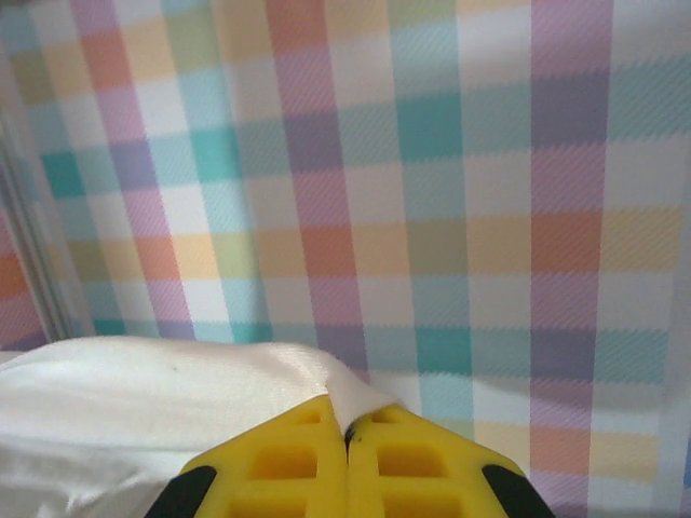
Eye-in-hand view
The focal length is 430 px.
<question>Which one's nearer, the surface at (234,169) or the surface at (574,139)?</question>
<answer>The surface at (574,139).</answer>
<question>Which one's nearer, the surface at (276,435) or the surface at (512,355)?</question>
<answer>The surface at (276,435).</answer>
<question>Which one's nearer, the surface at (667,283) or the surface at (384,366)?</question>
<answer>The surface at (667,283).</answer>
<question>Need depth of the surface at (688,337) from the camera. Round it.</question>
<answer>About 57 centimeters.</answer>
<question>Please determine how far apart the surface at (276,435) and the surface at (667,283) are. Round it.</question>
<answer>About 66 centimeters.</answer>
<question>If you measured straight from the surface at (384,366) to the surface at (512,355) with a ruler, what would you get? Round it.</question>
<answer>About 21 centimeters.</answer>
<question>Tell me the distance between the surface at (574,139) and the surface at (234,169). Round it.</question>
<answer>About 50 centimeters.</answer>
